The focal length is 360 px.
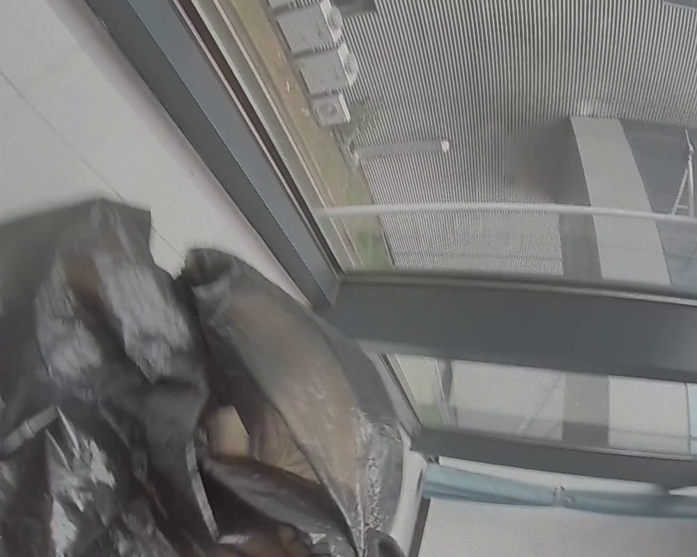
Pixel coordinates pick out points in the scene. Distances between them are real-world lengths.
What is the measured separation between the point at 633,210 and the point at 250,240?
0.644 m

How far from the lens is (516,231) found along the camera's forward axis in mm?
629

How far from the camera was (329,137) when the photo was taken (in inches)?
22.96

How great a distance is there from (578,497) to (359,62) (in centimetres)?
285.4

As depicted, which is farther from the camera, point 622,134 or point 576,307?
point 576,307

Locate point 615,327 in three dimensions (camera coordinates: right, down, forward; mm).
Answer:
(505, 73, 590)

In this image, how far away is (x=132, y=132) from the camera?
40.2 cm

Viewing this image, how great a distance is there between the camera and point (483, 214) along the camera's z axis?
0.626m

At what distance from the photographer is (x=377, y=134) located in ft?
1.856

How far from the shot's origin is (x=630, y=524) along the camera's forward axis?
6.108ft

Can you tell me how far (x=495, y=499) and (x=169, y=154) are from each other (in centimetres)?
282.6

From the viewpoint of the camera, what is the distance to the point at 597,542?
73.72 inches

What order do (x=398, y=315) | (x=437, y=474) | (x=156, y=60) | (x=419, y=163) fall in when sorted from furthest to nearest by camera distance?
(x=437, y=474) → (x=398, y=315) → (x=419, y=163) → (x=156, y=60)

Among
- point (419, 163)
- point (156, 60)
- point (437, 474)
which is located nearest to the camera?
point (156, 60)

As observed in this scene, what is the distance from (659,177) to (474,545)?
109.59 inches

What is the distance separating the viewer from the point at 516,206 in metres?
0.586

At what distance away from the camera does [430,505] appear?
2.452 metres

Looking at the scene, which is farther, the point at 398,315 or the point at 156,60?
the point at 398,315

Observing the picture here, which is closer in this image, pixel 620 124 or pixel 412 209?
pixel 620 124

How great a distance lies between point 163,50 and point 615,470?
7.851 ft

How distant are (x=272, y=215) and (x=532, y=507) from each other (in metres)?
2.820

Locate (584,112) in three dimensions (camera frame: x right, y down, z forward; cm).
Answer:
(35.0, -26.5, 48.0)

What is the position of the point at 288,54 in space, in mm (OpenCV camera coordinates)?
(-80, -314, 474)
